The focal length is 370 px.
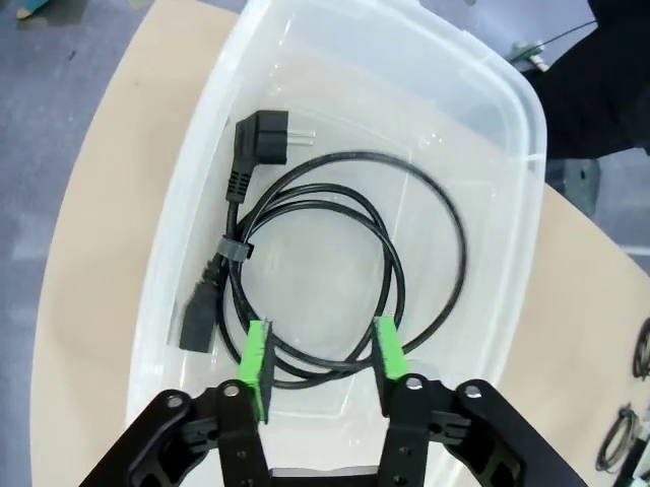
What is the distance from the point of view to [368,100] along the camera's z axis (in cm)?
27.8

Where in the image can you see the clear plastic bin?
(513, 101)

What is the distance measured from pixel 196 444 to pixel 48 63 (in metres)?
1.358

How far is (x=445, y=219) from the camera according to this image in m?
0.316

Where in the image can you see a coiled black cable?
[336, 264]

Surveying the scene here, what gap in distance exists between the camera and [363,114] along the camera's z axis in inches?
11.07

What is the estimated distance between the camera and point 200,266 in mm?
242

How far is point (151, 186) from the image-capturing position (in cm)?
24.4

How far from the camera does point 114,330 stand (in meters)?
0.240

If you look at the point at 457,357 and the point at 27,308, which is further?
the point at 27,308

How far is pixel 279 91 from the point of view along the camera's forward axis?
255mm

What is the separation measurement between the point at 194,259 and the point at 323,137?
13.2 cm

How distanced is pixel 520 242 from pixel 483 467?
0.173 m

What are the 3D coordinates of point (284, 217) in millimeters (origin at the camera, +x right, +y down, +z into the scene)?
(-29, -24, 270)

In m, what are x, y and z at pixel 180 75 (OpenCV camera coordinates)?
(-0.109, -0.133, 0.244)

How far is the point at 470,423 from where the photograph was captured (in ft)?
0.309

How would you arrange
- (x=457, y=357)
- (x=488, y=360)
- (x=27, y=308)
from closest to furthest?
(x=488, y=360) < (x=457, y=357) < (x=27, y=308)

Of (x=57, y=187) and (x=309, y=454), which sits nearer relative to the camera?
(x=309, y=454)

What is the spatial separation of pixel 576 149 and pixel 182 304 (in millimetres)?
857
